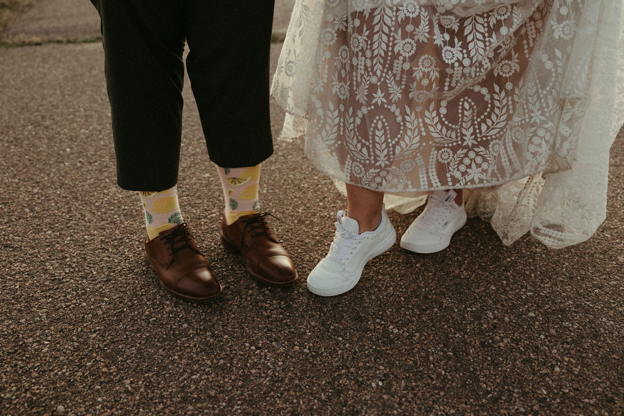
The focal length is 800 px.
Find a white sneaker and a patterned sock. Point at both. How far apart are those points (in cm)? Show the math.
White sneaker: at (349, 255), depth ≈ 165.4 cm
Patterned sock: at (240, 191), depth ≈ 170.8 cm
Offset in the image plane ≈ 26.5 cm
Depth offset = 170.8 - 165.4 = 5.4 cm
Straight-line distance = √(offset in the image plane² + depth offset²) = √(26.5² + 5.4²) = 27.0 cm
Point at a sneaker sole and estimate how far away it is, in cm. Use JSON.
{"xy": [359, 272], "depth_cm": 165.6}
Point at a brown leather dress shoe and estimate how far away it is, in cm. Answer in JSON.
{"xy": [181, 265], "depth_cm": 162.5}
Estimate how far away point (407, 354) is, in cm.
149.4
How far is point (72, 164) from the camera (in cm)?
218.8
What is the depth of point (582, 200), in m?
1.55
